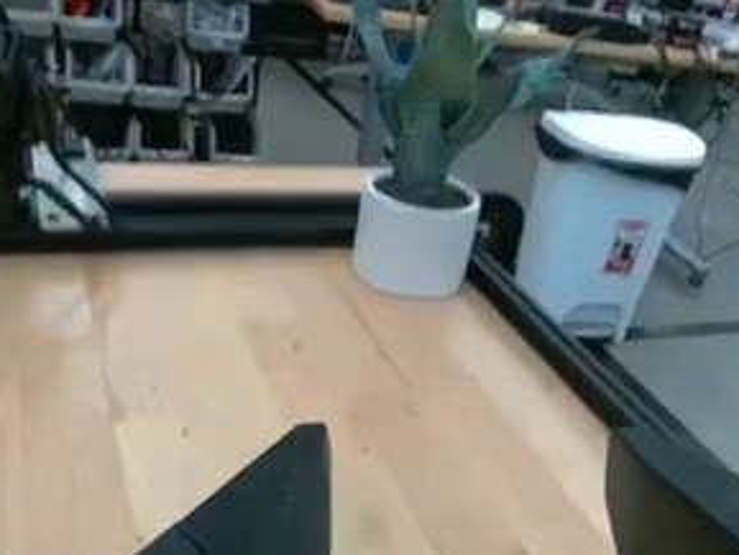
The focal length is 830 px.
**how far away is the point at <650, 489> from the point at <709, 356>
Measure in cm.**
Roughly 253.5 centimetres.

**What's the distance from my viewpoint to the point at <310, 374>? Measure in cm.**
Roughly 53.8 centimetres.

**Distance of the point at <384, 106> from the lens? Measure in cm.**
Roughly 62.8 centimetres.

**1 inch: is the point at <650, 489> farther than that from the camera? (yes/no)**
Yes.

